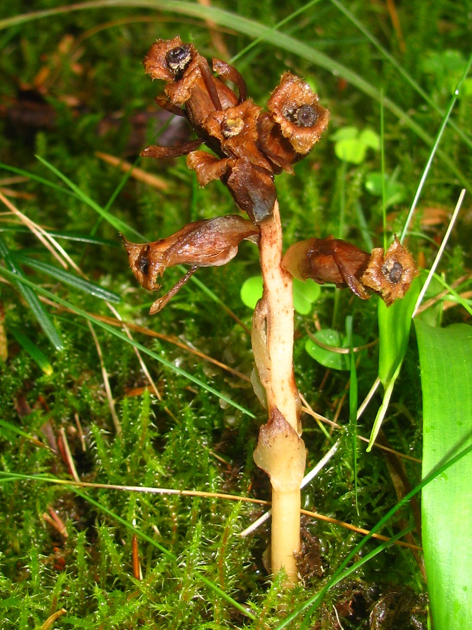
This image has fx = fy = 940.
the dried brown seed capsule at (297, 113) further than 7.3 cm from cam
yes
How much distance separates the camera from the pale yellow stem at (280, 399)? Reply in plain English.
From the viewpoint of this photo, the pale yellow stem at (280, 399) is 15.2 cm away.
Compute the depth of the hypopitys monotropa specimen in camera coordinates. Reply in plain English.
The hypopitys monotropa specimen lies at roughly 14.3 cm from the camera.
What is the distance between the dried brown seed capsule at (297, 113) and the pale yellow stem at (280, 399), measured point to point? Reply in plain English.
The actual distance between the dried brown seed capsule at (297, 113) and the pale yellow stem at (280, 399) is close to 4.6 cm.
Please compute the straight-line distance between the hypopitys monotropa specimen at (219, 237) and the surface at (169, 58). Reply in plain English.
A straight line from the hypopitys monotropa specimen at (219, 237) to the surface at (169, 58) would be 2.7 cm long.
